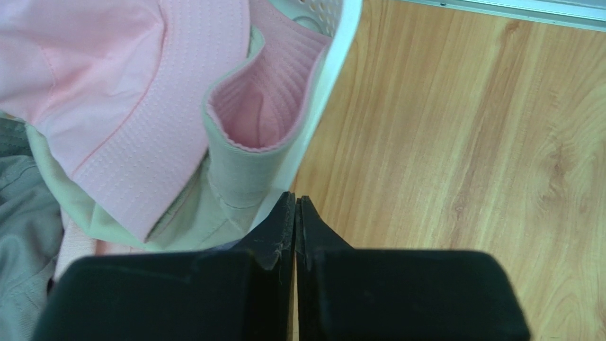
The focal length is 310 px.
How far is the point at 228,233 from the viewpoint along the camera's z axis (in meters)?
0.18

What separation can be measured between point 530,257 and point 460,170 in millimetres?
76

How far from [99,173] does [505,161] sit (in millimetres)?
275

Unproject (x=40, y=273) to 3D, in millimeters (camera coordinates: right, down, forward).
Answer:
(-174, 70, 202)

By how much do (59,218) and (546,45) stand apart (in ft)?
1.24

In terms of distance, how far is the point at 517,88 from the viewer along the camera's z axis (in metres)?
0.22

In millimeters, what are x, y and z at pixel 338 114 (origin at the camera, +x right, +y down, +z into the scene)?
(32, -44, 246)

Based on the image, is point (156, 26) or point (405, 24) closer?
point (156, 26)

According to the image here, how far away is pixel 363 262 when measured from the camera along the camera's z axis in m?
0.03

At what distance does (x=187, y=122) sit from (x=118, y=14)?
0.09 metres

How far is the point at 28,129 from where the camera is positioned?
9.03 inches

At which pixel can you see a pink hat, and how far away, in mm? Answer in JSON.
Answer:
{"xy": [107, 85], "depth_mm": 206}

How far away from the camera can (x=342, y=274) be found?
0.03m

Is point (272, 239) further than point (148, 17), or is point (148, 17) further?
point (148, 17)

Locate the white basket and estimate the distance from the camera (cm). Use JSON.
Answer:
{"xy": [334, 71], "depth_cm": 16.0}

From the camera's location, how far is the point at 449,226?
224 mm

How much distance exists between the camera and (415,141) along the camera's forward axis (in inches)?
9.18

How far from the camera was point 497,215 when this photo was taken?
218 millimetres

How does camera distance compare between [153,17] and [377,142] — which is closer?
[153,17]
